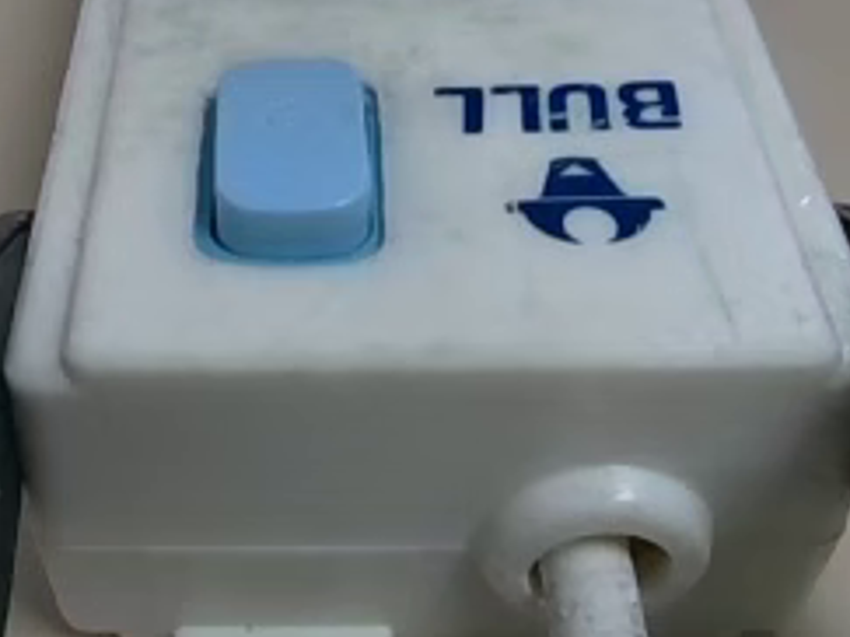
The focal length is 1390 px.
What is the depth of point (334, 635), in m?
0.102
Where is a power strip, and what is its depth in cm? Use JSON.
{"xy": [445, 274], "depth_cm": 8.8}
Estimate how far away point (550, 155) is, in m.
0.097
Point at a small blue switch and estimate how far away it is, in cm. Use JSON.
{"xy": [288, 180], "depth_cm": 8.9}
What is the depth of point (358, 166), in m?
0.090
